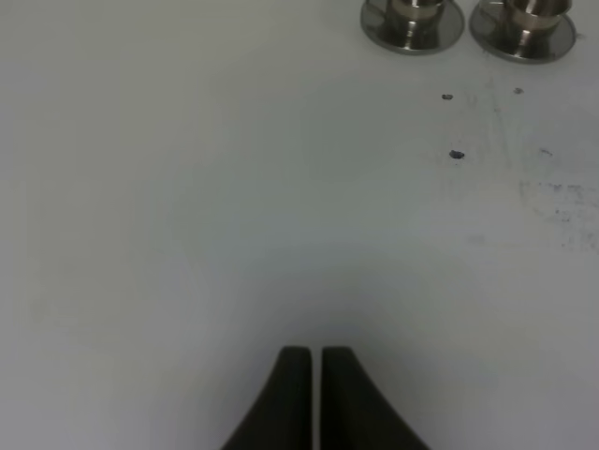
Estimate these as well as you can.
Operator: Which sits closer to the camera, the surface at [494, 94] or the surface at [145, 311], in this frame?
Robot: the surface at [145, 311]
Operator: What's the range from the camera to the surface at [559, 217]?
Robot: 0.381 m
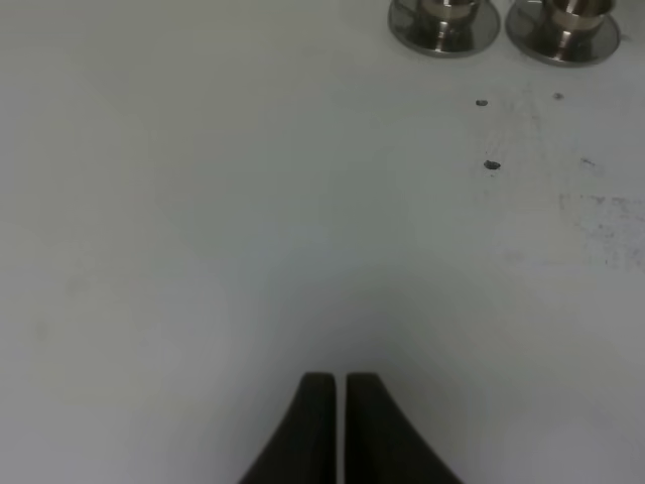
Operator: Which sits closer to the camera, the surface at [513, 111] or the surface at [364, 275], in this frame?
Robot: the surface at [364, 275]
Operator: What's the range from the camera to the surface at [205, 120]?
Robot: 0.422 m
